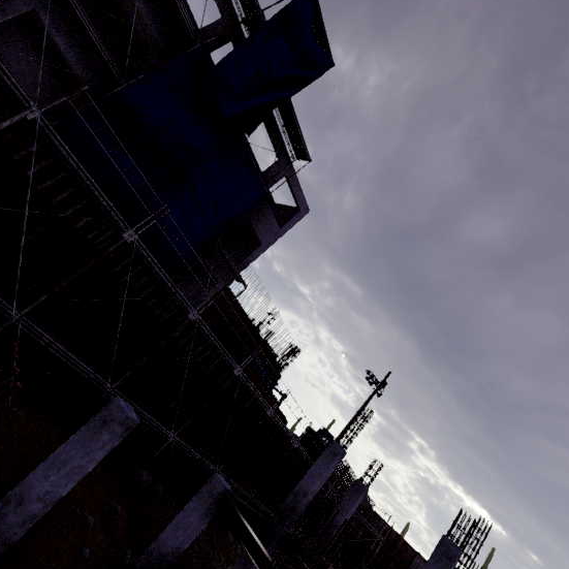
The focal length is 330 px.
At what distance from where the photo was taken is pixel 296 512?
46.1 feet

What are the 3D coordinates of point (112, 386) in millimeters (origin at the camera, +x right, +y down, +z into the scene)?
(-6159, 3582, 11489)

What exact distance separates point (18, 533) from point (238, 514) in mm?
5592

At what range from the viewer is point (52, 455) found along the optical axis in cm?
716

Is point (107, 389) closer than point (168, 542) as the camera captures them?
No

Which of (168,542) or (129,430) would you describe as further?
(168,542)

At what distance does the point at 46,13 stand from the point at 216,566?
2466 cm

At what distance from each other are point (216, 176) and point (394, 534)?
4263 centimetres

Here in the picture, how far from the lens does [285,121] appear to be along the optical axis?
65.5 ft

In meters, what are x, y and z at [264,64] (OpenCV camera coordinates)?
(-1.07, -11.23, 16.40)

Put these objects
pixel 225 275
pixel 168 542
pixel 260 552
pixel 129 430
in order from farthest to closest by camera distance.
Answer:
pixel 225 275
pixel 168 542
pixel 260 552
pixel 129 430

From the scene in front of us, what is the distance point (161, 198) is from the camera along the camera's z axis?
50.2ft

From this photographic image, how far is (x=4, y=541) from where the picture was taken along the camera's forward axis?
21.4 feet

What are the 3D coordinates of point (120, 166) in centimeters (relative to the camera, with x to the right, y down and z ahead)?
(-716, -513, 1374)

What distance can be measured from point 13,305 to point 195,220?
368 inches

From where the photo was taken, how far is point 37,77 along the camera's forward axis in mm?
15180

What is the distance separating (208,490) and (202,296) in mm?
11867

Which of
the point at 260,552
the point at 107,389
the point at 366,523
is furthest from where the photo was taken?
the point at 366,523

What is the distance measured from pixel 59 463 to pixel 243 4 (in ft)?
67.2

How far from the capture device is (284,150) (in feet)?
69.7

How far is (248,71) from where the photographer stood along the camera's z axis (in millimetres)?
15908

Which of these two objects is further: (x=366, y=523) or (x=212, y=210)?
(x=366, y=523)

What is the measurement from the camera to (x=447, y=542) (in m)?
11.8
